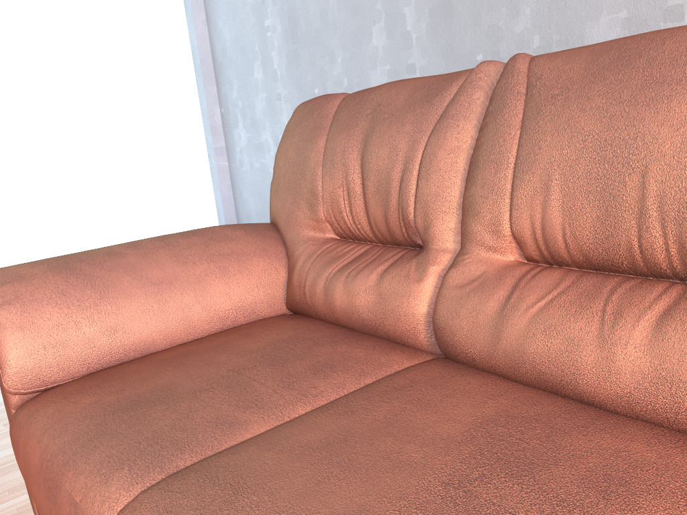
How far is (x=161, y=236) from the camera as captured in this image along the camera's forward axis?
1512mm

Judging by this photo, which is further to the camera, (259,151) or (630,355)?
(259,151)

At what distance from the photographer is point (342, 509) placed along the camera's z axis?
657 millimetres

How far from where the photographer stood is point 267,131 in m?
3.50

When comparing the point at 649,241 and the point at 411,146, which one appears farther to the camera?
the point at 411,146

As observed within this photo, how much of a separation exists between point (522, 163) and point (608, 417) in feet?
1.35

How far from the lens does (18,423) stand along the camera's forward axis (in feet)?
3.69

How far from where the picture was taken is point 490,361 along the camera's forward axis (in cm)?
94

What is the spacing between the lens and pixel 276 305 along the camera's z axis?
1.49 metres

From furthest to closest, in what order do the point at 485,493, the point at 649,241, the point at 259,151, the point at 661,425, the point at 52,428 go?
the point at 259,151
the point at 52,428
the point at 649,241
the point at 661,425
the point at 485,493

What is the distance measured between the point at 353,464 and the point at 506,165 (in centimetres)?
55

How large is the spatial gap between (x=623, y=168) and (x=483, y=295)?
0.93ft

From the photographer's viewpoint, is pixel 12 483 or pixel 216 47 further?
pixel 216 47

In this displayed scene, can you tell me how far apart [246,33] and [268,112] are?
1.57ft

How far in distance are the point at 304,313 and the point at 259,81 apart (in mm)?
2375

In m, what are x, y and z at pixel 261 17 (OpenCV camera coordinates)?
(-0.45, -1.32, 3.28)

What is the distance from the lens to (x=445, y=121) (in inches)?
45.2

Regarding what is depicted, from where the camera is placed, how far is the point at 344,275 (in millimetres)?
1252

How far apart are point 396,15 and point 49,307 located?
1.90 m

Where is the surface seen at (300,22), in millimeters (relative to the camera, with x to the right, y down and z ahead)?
(-216, -1194, 3021)

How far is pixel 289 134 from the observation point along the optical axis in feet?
5.19

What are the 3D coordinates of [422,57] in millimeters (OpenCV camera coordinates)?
(324, -822, 2443)

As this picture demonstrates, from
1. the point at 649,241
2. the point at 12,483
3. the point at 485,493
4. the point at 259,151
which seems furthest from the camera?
the point at 259,151
